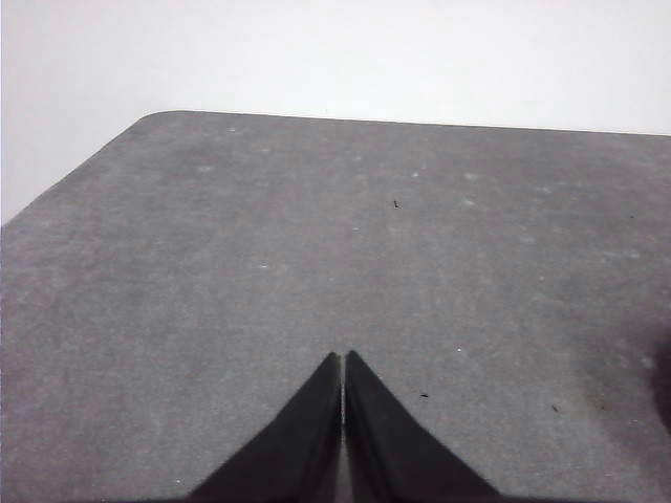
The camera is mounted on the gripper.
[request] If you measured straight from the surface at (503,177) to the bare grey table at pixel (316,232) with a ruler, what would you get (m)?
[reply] 0.257 m.
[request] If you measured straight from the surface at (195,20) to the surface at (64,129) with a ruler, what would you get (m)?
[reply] 0.262 m.
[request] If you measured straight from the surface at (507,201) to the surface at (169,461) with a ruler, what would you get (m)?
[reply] 0.406 m.
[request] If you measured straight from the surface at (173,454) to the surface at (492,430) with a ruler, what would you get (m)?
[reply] 0.164 m.
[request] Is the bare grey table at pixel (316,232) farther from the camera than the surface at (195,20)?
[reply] No.
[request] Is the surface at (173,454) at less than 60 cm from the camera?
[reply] Yes.
